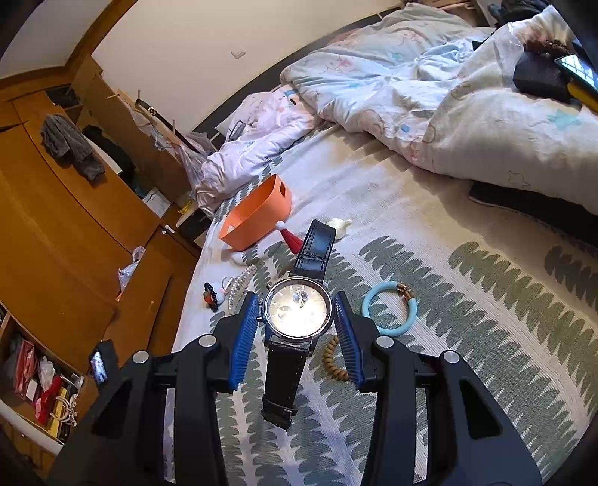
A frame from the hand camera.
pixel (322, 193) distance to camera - 48.4 cm
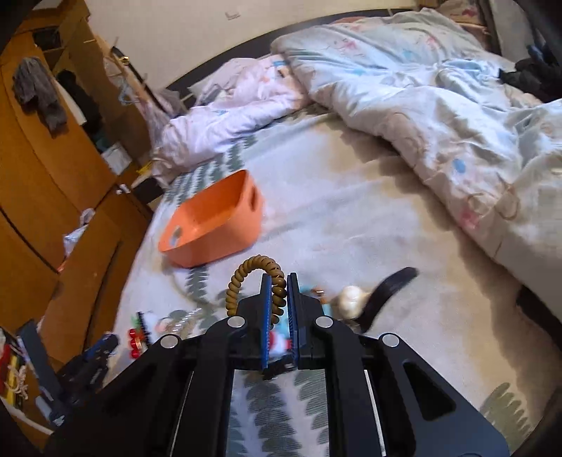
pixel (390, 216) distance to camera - 25.0 cm
